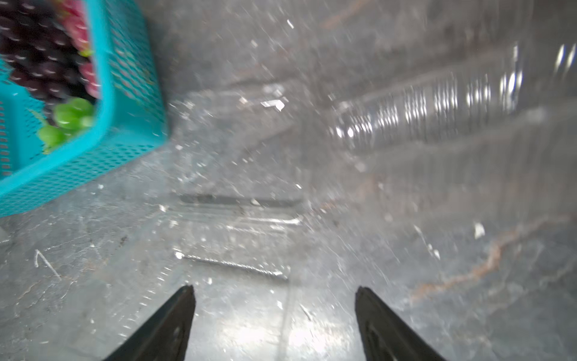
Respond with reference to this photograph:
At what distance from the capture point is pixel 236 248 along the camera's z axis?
0.760ft

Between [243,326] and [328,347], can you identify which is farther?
[243,326]

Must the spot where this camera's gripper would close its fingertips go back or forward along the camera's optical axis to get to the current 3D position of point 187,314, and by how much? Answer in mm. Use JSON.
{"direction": "back", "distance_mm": 19}

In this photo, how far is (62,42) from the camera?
244 millimetres

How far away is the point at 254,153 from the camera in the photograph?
0.768ft

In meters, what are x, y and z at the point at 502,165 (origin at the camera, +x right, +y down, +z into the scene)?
(0.198, -0.012, 0.178)

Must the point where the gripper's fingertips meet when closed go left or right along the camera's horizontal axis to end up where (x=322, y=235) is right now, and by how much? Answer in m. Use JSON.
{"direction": "right", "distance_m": 0.045}

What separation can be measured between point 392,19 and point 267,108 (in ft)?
0.50

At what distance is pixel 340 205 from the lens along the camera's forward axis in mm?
208

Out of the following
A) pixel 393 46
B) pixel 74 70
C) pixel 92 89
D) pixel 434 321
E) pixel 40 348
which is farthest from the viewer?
pixel 40 348

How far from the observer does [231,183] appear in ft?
0.78

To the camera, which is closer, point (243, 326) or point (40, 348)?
point (243, 326)

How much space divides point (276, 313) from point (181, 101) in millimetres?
264

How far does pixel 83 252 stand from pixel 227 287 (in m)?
0.23

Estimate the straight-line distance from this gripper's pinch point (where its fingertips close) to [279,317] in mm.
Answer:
147

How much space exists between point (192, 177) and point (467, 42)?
0.31 meters

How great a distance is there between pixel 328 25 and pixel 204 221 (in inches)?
9.91

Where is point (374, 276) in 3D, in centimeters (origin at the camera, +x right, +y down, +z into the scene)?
(9.4, 8.7, 19.6)

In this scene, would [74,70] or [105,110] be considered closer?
[105,110]

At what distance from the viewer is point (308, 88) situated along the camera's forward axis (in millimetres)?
224

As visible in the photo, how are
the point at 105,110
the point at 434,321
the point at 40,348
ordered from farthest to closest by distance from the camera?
the point at 40,348, the point at 434,321, the point at 105,110

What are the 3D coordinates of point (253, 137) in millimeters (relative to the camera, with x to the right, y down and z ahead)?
(-28, -47, 236)

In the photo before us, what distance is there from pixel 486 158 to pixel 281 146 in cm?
19.0

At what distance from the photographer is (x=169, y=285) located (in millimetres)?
250

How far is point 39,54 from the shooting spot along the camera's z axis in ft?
0.77

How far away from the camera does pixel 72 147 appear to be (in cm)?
16.3

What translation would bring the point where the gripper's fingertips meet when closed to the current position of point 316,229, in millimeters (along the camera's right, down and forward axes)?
(40, -3, 117)
